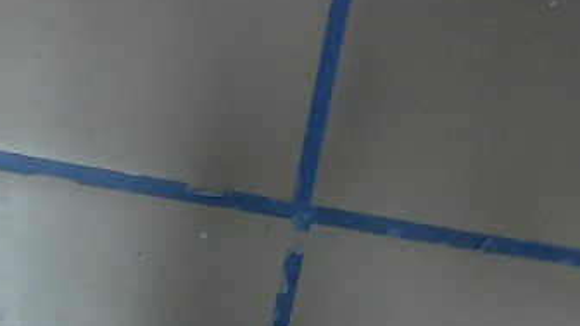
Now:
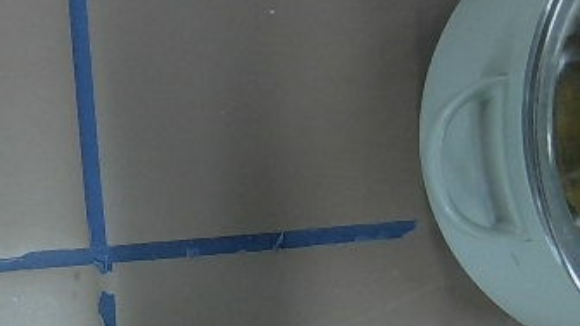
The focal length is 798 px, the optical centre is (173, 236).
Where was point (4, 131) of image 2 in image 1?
[239, 56]
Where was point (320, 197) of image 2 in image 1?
[539, 208]
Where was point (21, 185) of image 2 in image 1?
[241, 117]
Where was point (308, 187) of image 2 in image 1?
[530, 194]
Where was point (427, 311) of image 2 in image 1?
out of view
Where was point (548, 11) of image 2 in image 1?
out of view
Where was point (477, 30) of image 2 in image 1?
out of view
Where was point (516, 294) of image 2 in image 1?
out of view
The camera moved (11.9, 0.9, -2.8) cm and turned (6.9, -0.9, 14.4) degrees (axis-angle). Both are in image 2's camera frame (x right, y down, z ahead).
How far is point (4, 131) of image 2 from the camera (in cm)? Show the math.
In image 1: (239, 56)
Lens distortion: small
Without the rotation = (239, 56) rotated by (-6.9, 0.9, -14.4) degrees = (216, 142)
Parallax in x = 216 - 4 = 212 px
Pixels from centre = 216 - 173 = 43 px
Depth = (focal length * move right - pixels from centre * move ahead) / parallax = (798 * 11.9 - 43 * (-2.8)) / 212 = (9496.2 - (-120.4)) / 212 = 9616.6 / 212 = 45.4 cm
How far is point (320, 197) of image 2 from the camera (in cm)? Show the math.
In image 1: (539, 208)
Lens distortion: small
Without the rotation = (539, 208) rotated by (-6.9, 0.9, -14.4) degrees = (546, 211)
Parallax in x = 546 - 320 = 226 px
Pixels from centre = 546 - 173 = 373 px
Depth = (focal length * move right - pixels from centre * move ahead) / parallax = (798 * 11.9 - 373 * (-2.8)) / 226 = (9496.2 - (-1044.4)) / 226 = 10540.6 / 226 = 46.6 cm
